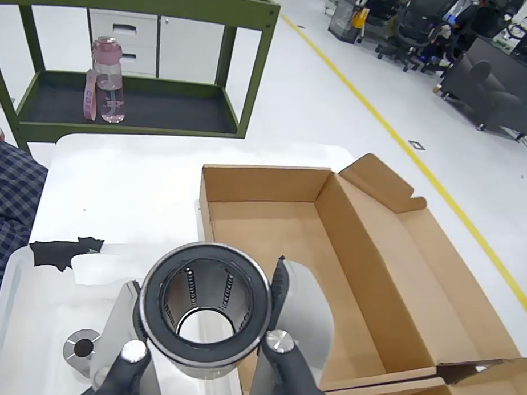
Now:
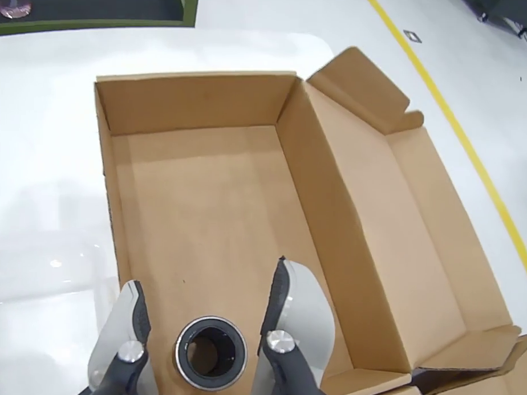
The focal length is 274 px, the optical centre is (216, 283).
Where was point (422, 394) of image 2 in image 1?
[446, 383]
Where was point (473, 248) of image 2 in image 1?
[478, 297]
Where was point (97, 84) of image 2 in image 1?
[204, 168]
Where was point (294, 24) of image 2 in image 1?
[315, 137]
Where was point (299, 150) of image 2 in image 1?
[334, 218]
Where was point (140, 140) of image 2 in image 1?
[221, 206]
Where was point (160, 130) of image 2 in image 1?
[235, 201]
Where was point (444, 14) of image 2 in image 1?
[444, 126]
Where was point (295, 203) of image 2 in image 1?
[332, 254]
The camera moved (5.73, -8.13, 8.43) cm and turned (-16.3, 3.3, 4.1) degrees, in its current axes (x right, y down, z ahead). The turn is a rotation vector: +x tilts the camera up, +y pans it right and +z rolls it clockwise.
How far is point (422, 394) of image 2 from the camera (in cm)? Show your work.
Same point in image 1: (446, 383)
Lens distortion: too large to triangulate
Depth ≈ 20.9 cm
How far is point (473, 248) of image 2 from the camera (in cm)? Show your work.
Same point in image 1: (478, 297)
Lens distortion: too large to triangulate
Depth ≈ 34.6 cm
